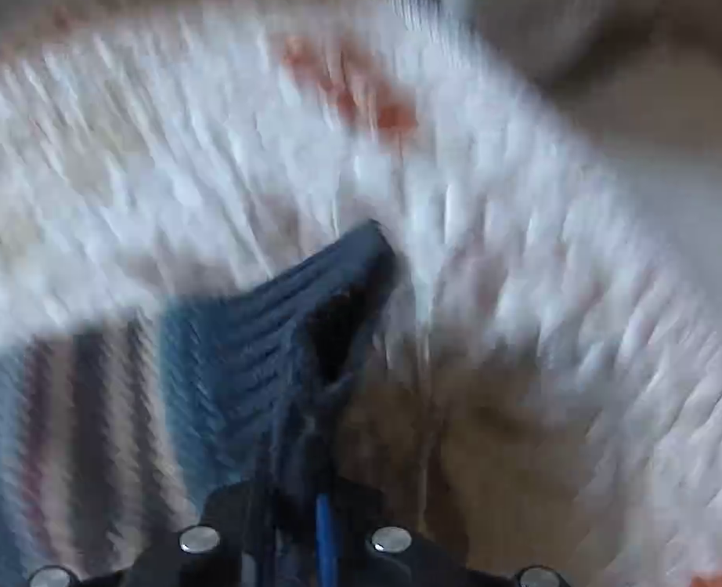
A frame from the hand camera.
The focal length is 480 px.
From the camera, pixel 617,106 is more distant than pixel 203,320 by 75 mm.
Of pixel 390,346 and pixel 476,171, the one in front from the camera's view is pixel 390,346.
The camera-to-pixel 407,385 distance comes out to 175 mm.
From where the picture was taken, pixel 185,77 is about 241 mm away.
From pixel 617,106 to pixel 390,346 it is 210 mm.
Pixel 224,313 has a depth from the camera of 176 mm.
